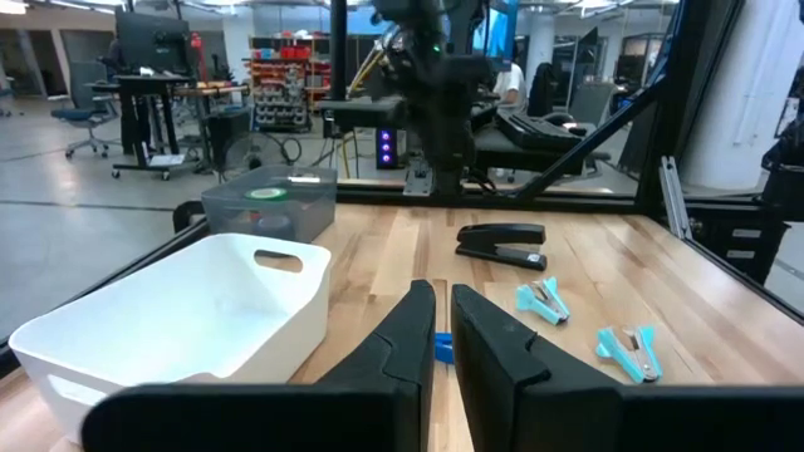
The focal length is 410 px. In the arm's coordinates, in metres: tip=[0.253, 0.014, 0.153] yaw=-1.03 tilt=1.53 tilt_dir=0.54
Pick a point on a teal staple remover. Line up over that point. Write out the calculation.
Teal staple remover: pixel (537, 294)
Going straight down, the gripper lands: below the image
Gap right in the image ≈ 0.146 m
Gap up in the image ≈ 0.316 m
Image right, in the arm's axes = (cos(yaw), sin(yaw)) = (cos(-1.03), sin(-1.03)) = (0.515, -0.857)
Image up, in the arm's axes = (-sin(yaw), cos(yaw)) = (0.857, 0.515)
Move = gap right × image right + gap up × image up = 0.146 × (0.515, -0.857) + 0.316 × (0.857, 0.515) = (0.346, 0.038) m
Goal = tip + move = (0.253, 0.014) + (0.346, 0.038) = (0.599, 0.052) m
Distance to move = √(0.346² + 0.038²) = 0.348 m
Already lined up (within 0.02 m)? 0.348 ≥ 0.02, so no
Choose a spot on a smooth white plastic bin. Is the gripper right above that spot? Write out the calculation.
Smooth white plastic bin: pixel (210, 319)
Going straight down, the gripper lands: below the image
Gap right in the image ≈ -0.195 m
Gap up in the image ≈ 0.230 m
Image right, in the arm's axes = (cos(yaw), sin(yaw)) = (cos(-1.03), sin(-1.03)) = (0.515, -0.857)
Image up, in the arm's axes = (-sin(yaw), cos(yaw)) = (0.857, 0.515)
Move = gap right × image right + gap up × image up = -0.195 × (0.515, -0.857) + 0.230 × (0.857, 0.515) = (0.097, 0.286) m
Goal = tip + move = (0.253, 0.014) + (0.097, 0.286) = (0.350, 0.300) m
Distance to move = √(0.097² + 0.286²) = 0.302 m
Lined up (within 0.02 m)? 0.302 ≥ 0.02, so no
